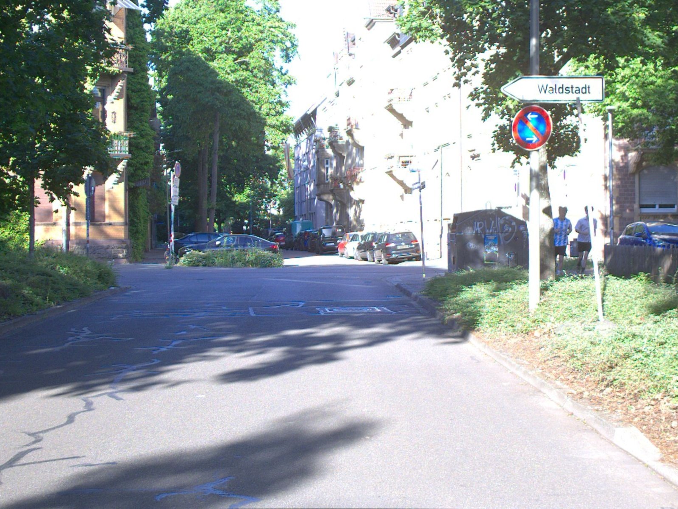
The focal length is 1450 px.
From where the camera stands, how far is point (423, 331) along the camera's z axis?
2220cm

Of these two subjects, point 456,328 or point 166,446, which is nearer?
point 166,446

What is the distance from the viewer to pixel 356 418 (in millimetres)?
12003

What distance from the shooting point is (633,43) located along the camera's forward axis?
21132mm

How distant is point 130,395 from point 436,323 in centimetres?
1093

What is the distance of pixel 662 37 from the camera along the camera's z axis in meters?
21.8

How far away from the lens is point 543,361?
1611 cm

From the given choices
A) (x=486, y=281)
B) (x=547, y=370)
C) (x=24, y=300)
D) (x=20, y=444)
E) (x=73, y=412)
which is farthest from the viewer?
(x=486, y=281)

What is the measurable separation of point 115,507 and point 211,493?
1.99 ft

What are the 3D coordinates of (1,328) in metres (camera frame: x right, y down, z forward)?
(-5.14, 1.12, 22.07)

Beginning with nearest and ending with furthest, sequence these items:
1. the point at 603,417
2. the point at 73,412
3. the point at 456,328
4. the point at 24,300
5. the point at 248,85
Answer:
the point at 603,417
the point at 73,412
the point at 456,328
the point at 24,300
the point at 248,85

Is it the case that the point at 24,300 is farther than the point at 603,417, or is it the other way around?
the point at 24,300

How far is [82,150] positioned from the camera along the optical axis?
32194 mm

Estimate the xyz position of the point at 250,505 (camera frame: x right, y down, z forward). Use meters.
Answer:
(-0.51, 1.44, 8.40)

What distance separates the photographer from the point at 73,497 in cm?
848

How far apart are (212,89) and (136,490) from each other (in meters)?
70.2

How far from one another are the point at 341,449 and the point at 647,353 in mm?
3790

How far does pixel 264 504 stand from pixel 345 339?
12.3m

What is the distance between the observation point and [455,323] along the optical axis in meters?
23.5

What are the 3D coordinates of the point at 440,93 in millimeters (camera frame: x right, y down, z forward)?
(5218, -8161, 74344)

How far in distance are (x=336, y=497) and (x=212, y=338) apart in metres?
12.3

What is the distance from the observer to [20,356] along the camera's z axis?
715 inches

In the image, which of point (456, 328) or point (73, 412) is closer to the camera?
point (73, 412)
